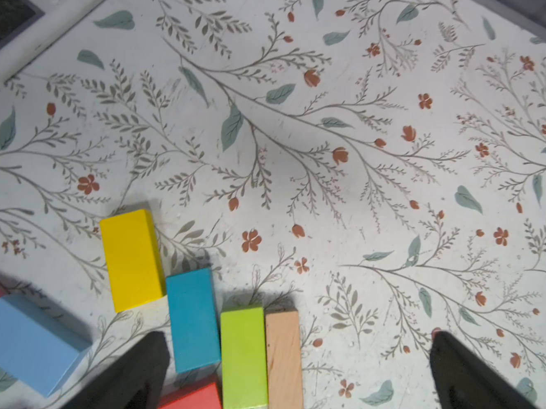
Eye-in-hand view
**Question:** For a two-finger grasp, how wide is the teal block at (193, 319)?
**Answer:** Probably around 3.1 cm.

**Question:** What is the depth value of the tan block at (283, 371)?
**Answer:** Estimated at 19.7 cm.

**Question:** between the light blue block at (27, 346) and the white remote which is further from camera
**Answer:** The white remote, by depth.

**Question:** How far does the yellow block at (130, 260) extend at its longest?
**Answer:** around 6.0 cm

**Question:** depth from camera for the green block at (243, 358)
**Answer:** Maybe 19.4 cm.

